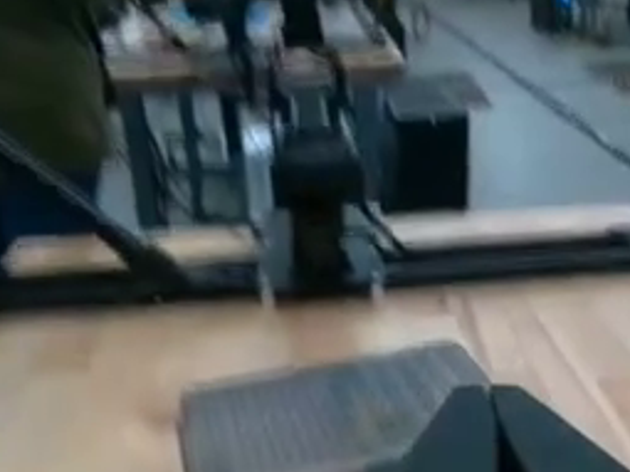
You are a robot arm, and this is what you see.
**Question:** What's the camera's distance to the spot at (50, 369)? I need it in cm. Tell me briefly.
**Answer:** Roughly 71.2 centimeters.

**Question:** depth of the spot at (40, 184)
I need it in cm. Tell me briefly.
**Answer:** Roughly 75.4 centimeters.

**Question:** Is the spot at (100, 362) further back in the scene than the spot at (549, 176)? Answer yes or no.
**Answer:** No.

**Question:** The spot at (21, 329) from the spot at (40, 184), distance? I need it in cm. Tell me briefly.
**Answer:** Around 14.1 centimeters.

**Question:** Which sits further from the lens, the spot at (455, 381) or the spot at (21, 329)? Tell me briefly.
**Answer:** The spot at (21, 329), I'd say.

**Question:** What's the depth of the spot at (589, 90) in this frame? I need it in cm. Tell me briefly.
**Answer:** I'd say 484.6 centimeters.

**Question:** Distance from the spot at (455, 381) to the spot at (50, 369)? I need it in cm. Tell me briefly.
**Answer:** Estimated: 36.4 centimeters.

